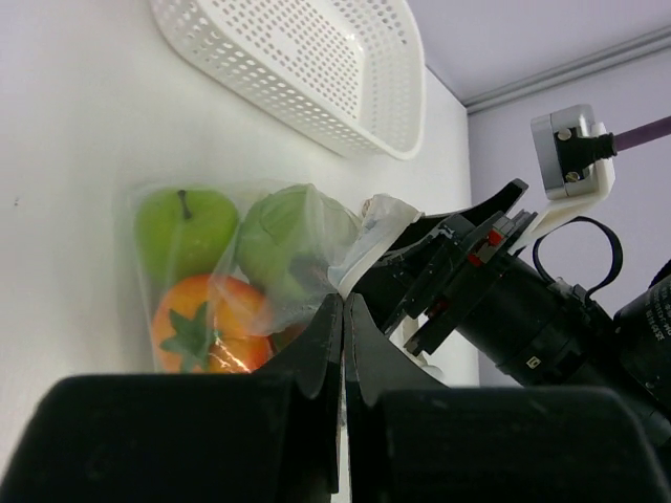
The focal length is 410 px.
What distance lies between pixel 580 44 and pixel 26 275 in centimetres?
88.5

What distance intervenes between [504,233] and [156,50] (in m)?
0.323

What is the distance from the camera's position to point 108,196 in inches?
11.98

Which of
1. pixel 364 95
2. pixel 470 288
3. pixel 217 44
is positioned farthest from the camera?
pixel 364 95

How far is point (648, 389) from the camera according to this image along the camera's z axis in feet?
0.594

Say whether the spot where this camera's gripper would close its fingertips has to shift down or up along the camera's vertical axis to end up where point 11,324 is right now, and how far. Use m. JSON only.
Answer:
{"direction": "down", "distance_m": 0.026}

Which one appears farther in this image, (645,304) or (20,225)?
(20,225)

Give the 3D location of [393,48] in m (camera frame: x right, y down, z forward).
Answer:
(0.073, -0.282, 0.564)

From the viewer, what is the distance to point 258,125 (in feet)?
1.394

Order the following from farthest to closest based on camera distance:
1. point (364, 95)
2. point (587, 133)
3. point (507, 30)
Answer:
1. point (507, 30)
2. point (364, 95)
3. point (587, 133)

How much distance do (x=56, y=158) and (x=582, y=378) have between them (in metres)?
0.351

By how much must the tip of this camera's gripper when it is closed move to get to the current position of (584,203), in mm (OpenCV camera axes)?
(111, -41, 38)

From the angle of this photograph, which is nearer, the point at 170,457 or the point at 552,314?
the point at 170,457

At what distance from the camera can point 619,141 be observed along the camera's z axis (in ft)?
0.590

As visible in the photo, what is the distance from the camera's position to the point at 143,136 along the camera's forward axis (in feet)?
1.083

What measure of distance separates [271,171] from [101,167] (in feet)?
0.552

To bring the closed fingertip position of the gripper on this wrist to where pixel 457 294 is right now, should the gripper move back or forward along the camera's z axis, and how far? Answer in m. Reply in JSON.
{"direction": "forward", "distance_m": 0.064}

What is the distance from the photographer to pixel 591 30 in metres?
0.698

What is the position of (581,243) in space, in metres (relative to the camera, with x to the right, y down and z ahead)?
(0.443, -0.016, 0.749)

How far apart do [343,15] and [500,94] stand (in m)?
0.482

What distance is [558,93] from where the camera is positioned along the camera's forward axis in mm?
821

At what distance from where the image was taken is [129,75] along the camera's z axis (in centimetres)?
32.6

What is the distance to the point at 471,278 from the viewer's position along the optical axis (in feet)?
0.681

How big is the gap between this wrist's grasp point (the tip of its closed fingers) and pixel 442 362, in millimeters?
579

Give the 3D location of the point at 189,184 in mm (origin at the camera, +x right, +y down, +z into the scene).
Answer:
(-132, -59, 357)

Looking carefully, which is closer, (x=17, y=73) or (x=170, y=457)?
(x=170, y=457)

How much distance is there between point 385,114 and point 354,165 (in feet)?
0.271
